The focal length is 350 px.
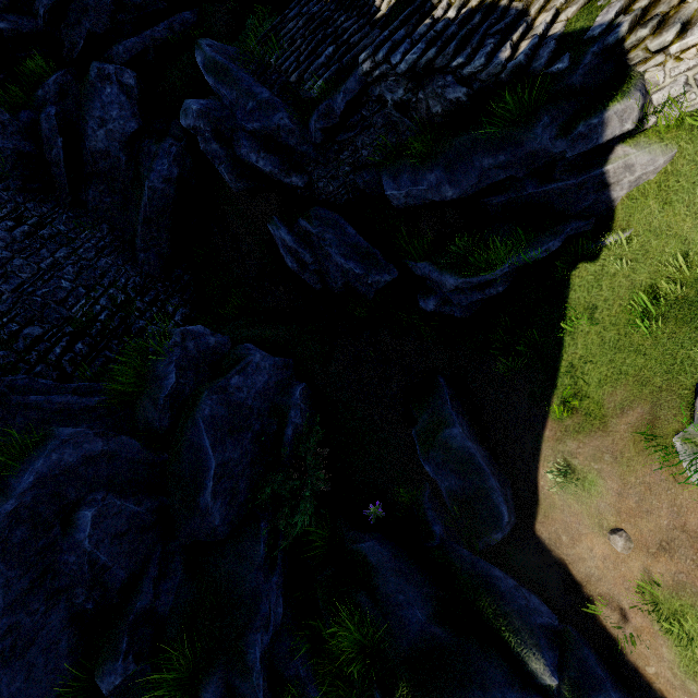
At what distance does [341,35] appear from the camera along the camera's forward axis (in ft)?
30.7

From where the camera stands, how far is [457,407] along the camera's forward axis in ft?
27.4

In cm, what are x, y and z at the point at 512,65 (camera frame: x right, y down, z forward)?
(282, -490, 604)

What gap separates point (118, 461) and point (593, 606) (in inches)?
344

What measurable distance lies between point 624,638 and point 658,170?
7547mm

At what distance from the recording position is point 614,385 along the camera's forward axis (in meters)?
6.02

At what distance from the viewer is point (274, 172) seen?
1052cm

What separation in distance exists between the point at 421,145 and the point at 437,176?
74 centimetres

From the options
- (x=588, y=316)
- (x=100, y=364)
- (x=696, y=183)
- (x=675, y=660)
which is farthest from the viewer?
(x=100, y=364)

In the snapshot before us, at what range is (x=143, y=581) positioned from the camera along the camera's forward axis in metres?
5.94

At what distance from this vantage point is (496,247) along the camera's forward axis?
7.38 m

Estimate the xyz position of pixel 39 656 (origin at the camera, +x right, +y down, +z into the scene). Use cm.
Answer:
(-467, 464, 527)

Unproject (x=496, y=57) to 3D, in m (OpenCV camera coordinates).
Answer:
(2.62, -5.16, 6.18)

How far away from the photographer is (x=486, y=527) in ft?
22.2

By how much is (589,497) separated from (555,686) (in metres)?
2.74

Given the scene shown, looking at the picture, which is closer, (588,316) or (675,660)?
(675,660)

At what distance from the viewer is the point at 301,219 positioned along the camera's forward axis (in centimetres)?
1023

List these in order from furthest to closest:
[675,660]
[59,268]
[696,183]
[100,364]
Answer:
[59,268]
[100,364]
[696,183]
[675,660]

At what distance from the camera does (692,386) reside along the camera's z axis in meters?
4.92

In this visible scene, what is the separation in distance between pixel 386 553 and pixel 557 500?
10.9 ft

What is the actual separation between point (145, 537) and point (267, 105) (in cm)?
1074

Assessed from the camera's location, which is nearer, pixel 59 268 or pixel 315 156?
pixel 315 156

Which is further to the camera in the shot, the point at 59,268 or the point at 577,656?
the point at 59,268
